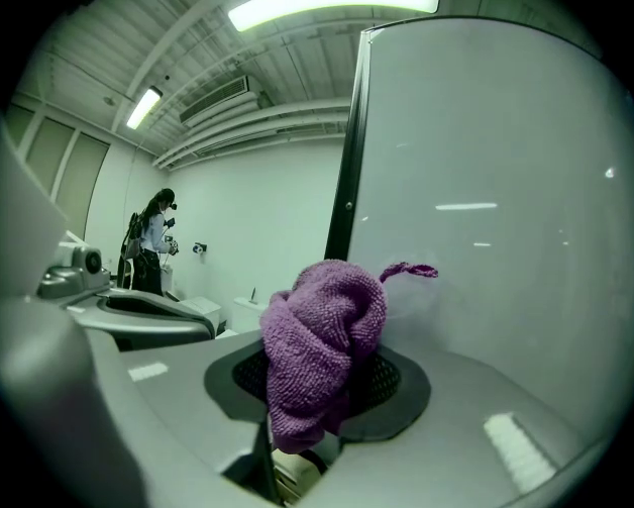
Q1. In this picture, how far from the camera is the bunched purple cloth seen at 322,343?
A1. I'd say 0.06 meters.

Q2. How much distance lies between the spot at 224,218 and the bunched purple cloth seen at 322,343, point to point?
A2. Around 2.28 meters.

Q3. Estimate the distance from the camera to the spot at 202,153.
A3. Roughly 2.02 meters.

